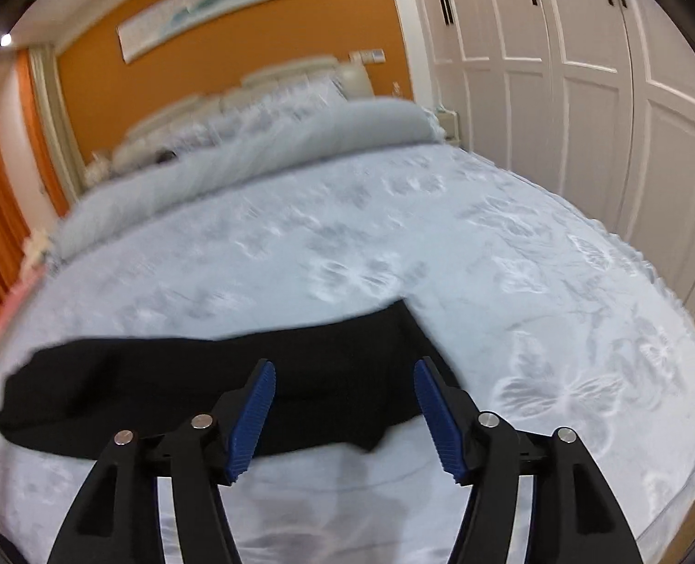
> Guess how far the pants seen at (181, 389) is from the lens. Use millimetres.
238 mm
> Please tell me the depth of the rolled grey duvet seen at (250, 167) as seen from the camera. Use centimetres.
77.6 cm
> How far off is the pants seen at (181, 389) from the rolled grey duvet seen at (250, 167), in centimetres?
71.2 cm
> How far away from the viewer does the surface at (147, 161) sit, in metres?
1.031 m
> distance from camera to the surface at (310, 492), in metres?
0.158 m
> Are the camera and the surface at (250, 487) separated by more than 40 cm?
no
